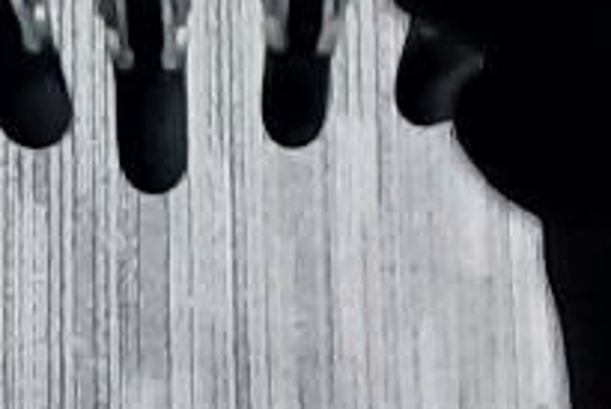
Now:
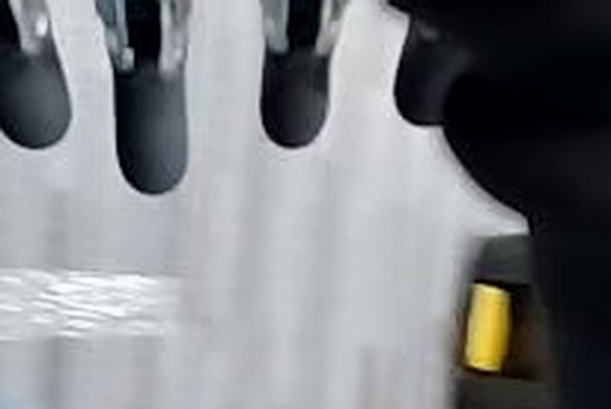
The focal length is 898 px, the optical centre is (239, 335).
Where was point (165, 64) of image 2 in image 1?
on the gripper
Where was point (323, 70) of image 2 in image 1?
on the gripper
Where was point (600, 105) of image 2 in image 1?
on the gripper
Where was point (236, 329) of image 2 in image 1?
out of view
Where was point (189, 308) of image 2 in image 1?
out of view
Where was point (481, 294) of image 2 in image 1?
out of view
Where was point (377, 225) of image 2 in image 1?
out of view
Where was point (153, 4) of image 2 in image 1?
on the gripper
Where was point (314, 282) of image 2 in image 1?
out of view
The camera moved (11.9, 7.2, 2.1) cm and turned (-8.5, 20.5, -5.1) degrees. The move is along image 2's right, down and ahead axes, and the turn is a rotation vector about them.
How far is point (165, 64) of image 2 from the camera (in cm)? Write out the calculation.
Same point in image 1: it moves with the camera, so can't triangulate
Depth ~ 15.8 cm
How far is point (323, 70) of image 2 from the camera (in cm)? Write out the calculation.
Same point in image 1: it moves with the camera, so can't triangulate
Depth ~ 17.2 cm
